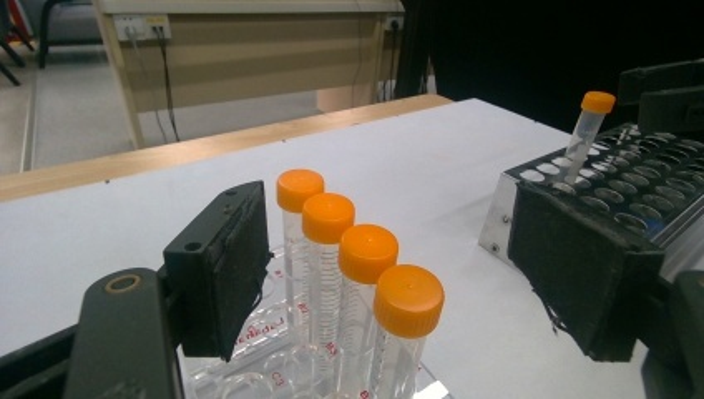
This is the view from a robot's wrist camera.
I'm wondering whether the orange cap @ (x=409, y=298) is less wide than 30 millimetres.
Yes
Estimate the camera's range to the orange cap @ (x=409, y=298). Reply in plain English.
Roughly 106 millimetres.
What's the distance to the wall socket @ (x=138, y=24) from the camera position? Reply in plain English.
Its depth is about 1273 millimetres.
